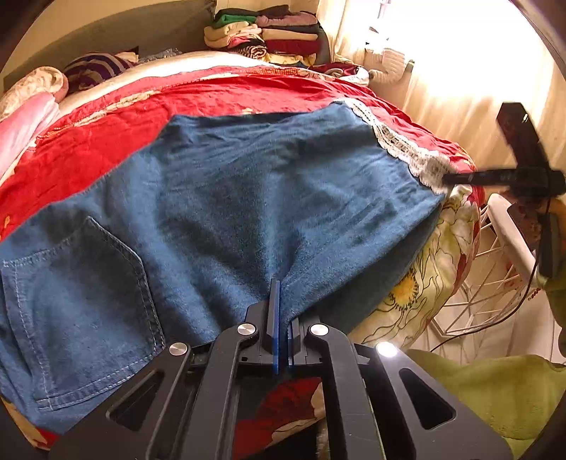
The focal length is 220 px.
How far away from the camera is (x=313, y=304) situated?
10.3cm

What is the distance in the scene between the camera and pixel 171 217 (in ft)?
0.42

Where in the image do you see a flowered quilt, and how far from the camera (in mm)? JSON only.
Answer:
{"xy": [417, 283], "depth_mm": 147}

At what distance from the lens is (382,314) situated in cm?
13.2

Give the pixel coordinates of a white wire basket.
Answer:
(491, 290)

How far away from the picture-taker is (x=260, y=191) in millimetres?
151

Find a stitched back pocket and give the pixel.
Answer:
(81, 307)

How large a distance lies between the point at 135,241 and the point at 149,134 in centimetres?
19.0

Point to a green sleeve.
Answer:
(495, 393)

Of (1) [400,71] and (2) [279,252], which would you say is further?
(1) [400,71]

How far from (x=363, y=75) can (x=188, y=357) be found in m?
1.83

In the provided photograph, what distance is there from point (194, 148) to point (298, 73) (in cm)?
50.6

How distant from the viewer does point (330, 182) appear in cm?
17.6

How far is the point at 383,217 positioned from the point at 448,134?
1.58m

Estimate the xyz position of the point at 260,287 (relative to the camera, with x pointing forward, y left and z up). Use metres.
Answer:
(0.114, 0.011, -0.029)

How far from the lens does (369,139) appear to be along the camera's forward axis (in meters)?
0.24

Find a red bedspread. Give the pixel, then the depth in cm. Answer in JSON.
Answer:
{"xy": [116, 124], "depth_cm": 23.6}

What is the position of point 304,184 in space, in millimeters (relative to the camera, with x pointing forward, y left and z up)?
(169, -18, 38)

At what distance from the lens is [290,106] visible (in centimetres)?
31.8

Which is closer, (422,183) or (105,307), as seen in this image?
(105,307)

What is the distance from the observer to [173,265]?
109 mm

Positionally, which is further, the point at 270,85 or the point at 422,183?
the point at 270,85
